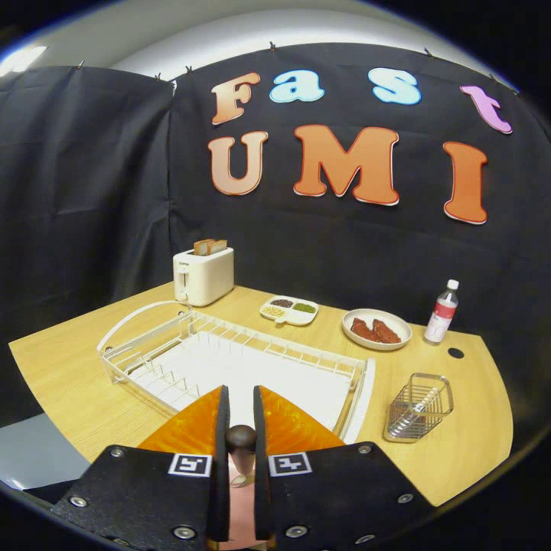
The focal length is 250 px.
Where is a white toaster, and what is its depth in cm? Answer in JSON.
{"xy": [203, 275], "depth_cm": 70.5}
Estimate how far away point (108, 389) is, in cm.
37.7
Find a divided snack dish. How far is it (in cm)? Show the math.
Pixel: (288, 310)
Edges: (260, 306), (316, 315)
Span in the image = √((316 − 260)² + (315 − 306)²) = 57 px
Real span ≈ 16.5 cm
Depth = focal length × real span / span in the image = 250 × 16.5 / 57 = 72.4 cm
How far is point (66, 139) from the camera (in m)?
0.69
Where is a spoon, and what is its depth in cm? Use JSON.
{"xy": [241, 441], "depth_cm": 8.8}
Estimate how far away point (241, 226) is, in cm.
99.6
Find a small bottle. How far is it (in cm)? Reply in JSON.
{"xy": [441, 312], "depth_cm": 48.1}
